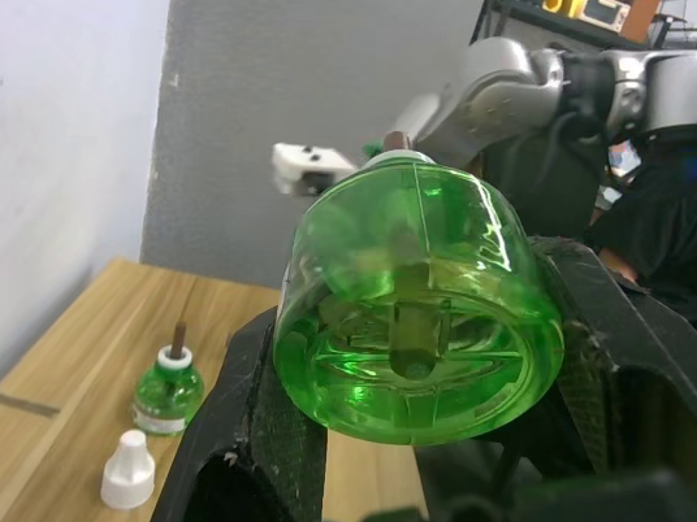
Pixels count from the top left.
Operator: Taking depth into account, what's the distance between the surface at [316, 514] and the close-up bottle at [416, 308] (centimeters)? Leave out the unit.
Robot: 3.6
Operator: Determine the distance from the surface at [251, 35] to the surface at [18, 482]. In centimeters, please. Leave out the unit.
Robot: 51.4
Operator: Does the close-up bottle at [416, 308] fall at a range of less than 10 cm from the camera? Reply YES or NO.
Robot: YES
